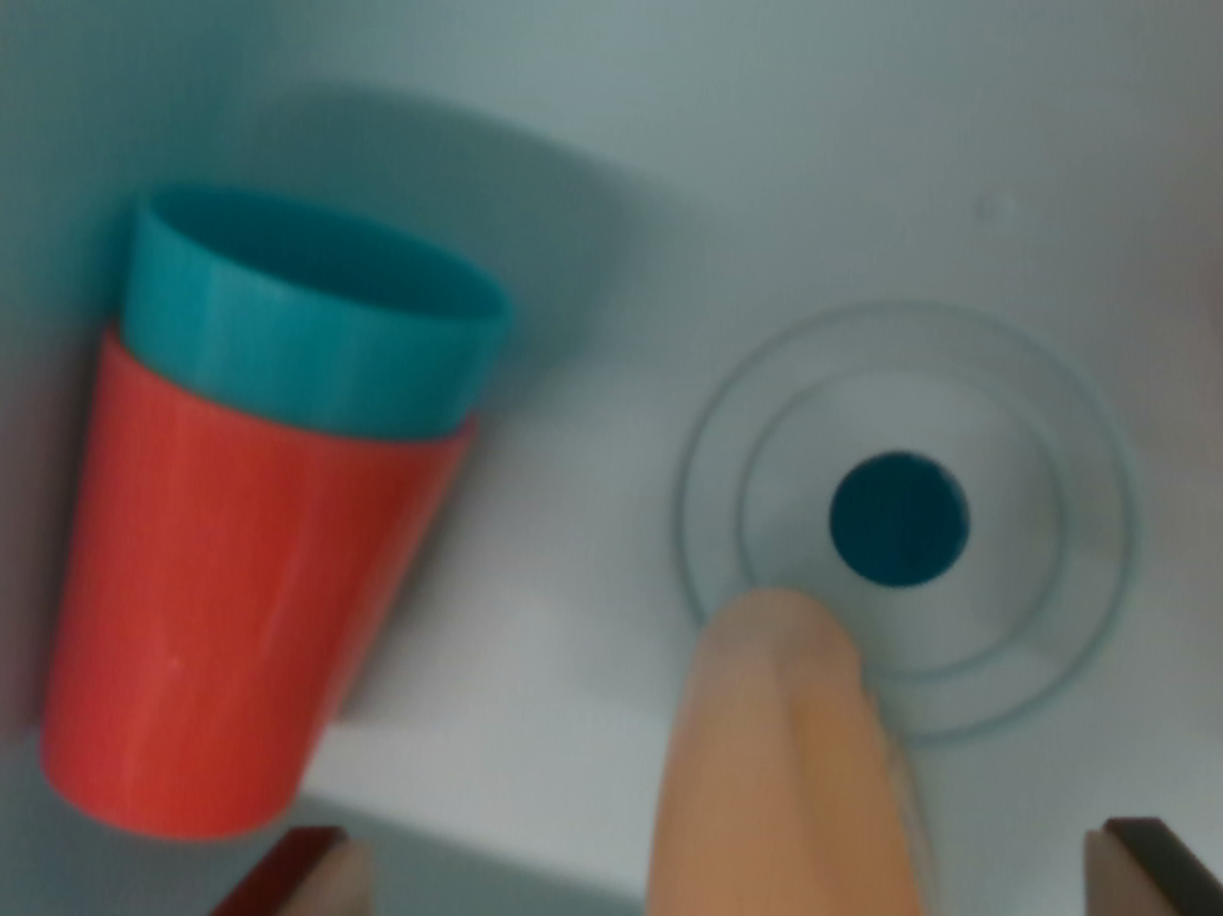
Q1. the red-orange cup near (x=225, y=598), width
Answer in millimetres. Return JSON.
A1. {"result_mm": 34}

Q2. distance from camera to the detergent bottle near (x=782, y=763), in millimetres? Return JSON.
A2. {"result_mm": 142}

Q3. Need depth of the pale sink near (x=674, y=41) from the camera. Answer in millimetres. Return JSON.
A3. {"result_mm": 181}

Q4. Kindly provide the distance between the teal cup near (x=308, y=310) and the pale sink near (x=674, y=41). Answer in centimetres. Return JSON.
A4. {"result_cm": 6.0}

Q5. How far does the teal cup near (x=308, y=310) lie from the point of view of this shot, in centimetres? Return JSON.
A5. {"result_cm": 14.7}

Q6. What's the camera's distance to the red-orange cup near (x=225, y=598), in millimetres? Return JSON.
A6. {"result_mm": 157}

